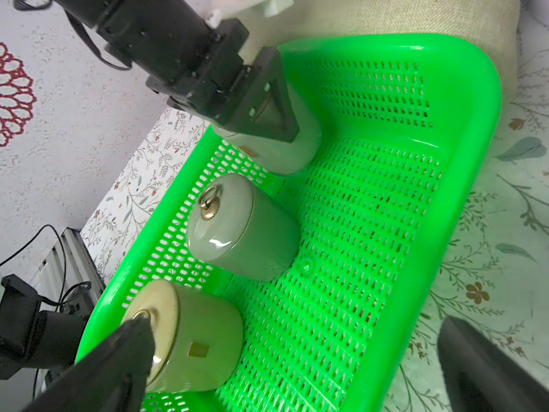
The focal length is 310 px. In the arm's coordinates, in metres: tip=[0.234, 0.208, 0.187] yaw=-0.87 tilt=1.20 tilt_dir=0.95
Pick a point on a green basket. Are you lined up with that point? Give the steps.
Green basket: pixel (405, 95)
Spot straight below the gripper: (392, 371)
Gap right in the image ≈ 0.039 m
Gap up in the image ≈ 0.200 m
Image right, in the arm's axes = (cos(yaw), sin(yaw)) = (cos(-0.87), sin(-0.87)) = (0.645, -0.764)
Image up, in the arm's axes = (-sin(yaw), cos(yaw)) = (0.764, 0.645)
Move = gap right × image right + gap up × image up = 0.039 × (0.645, -0.764) + 0.200 × (0.764, 0.645) = (0.178, 0.099) m
Target = tip + move = (0.234, 0.208) + (0.178, 0.099) = (0.412, 0.307) m
Length of the move = √(0.178² + 0.099²) = 0.204 m
Lined up (within 0.02 m)? 0.204 ≥ 0.02, so no
